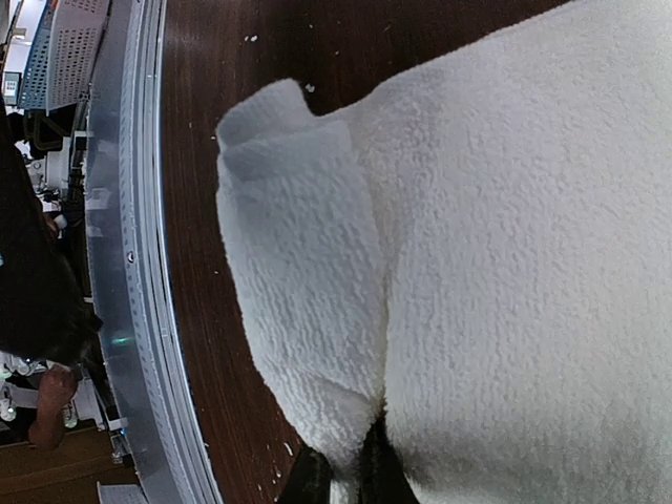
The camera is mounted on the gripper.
Q1. What is the distance between the camera and the metal rail at x=138, y=264 in meters?
A1. 0.262 m

Q2. what is distance of pixel x=133, y=379 to the camera
Answer in meters.
A2. 0.352 m

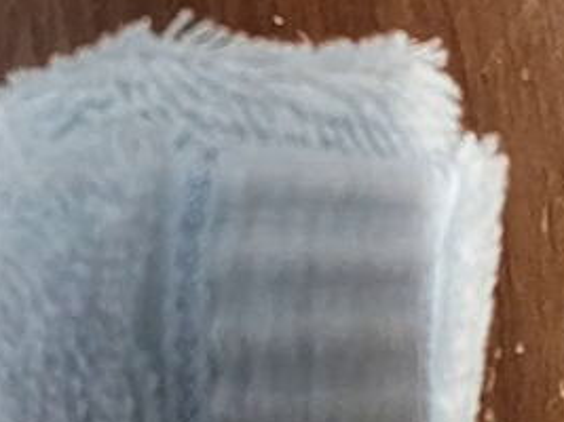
Q3. What is the distance between the camera and pixel x=70, y=15 in meters?
A3. 0.142 m

Q4. what is distance of pixel x=184, y=20 to the camera
Answer in meters.
A4. 0.130 m

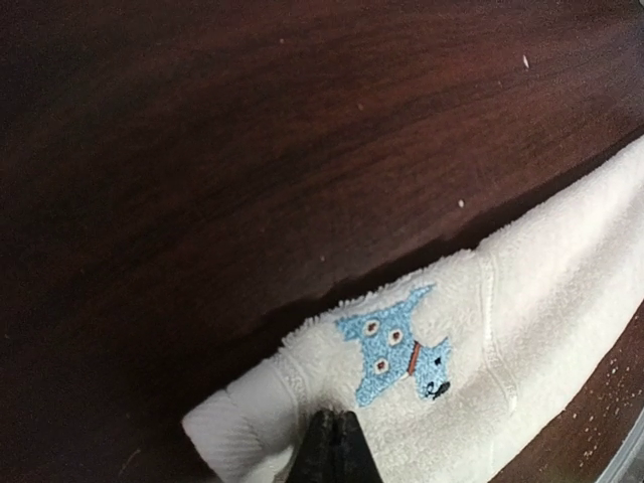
Q5. What is the distance between the camera and pixel x=61, y=142 in meters?
A5. 0.063 m

Q6. what is distance of the blue embroidered dog at x=394, y=347 to the camera
Answer in meters.
A6. 0.099 m

